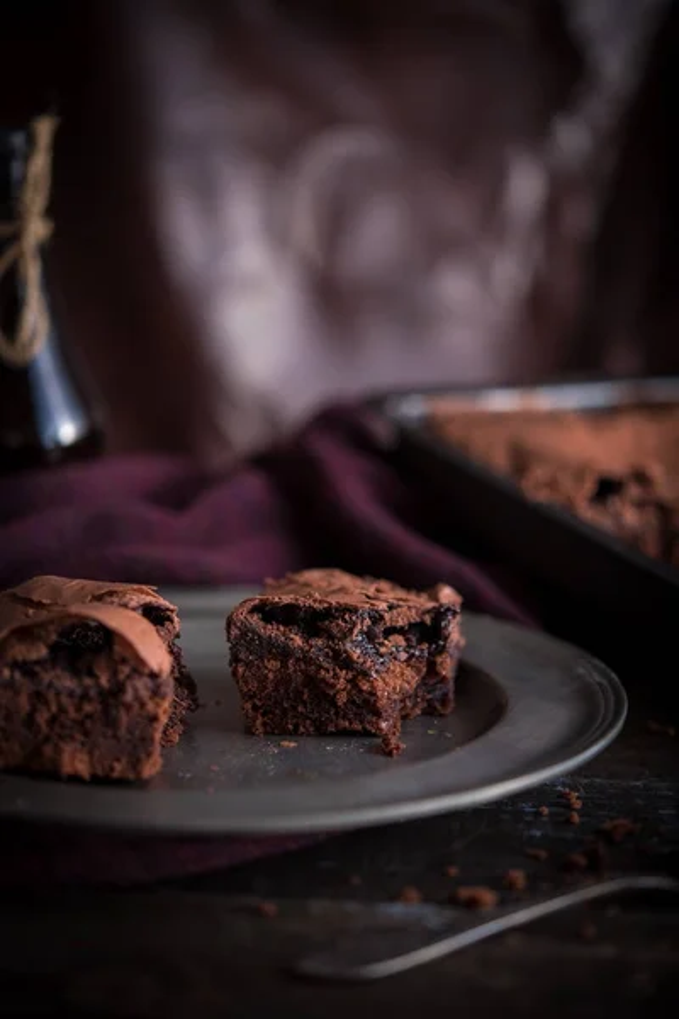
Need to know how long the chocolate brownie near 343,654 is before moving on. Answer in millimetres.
Roughly 68 mm.
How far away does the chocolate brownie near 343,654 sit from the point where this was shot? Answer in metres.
Around 0.632 m.
